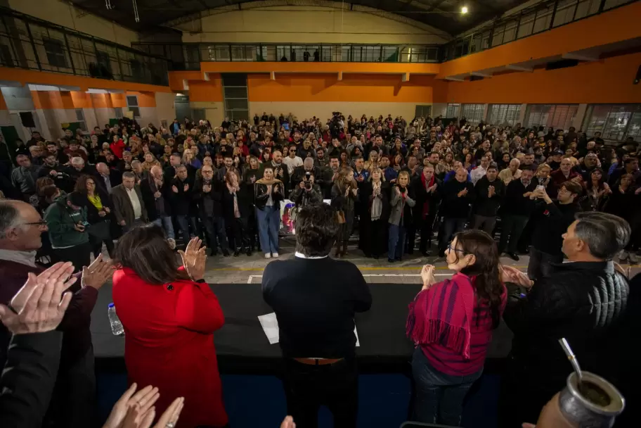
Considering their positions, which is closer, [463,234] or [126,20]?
[463,234]

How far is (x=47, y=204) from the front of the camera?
5.14 meters

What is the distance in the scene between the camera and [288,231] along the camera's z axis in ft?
19.2

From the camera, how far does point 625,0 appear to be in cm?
771

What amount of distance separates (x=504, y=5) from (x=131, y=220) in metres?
18.2

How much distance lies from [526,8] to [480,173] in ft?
33.3

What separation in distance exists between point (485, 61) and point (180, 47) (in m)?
18.7

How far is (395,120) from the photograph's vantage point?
18766 mm

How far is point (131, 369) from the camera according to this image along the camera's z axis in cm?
168

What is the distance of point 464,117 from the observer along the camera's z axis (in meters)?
20.0

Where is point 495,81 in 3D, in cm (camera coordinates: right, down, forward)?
(912, -689, 1564)

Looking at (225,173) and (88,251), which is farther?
(225,173)

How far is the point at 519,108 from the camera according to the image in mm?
14312

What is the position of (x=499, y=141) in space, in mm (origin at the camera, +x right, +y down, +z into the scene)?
(5471, -2204, 9203)

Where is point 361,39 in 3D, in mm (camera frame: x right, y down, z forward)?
(2842, -12072, 20797)

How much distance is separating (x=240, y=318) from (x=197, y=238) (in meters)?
0.93

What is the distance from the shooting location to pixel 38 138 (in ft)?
27.3

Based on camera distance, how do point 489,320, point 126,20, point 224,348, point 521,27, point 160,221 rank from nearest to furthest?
point 489,320
point 224,348
point 160,221
point 521,27
point 126,20

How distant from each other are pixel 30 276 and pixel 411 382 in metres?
2.33

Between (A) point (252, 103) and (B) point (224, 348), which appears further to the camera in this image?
(A) point (252, 103)

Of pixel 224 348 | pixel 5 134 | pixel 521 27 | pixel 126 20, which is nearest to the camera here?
pixel 224 348

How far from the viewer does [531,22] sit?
40.9ft

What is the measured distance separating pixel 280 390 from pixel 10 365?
1.75 metres
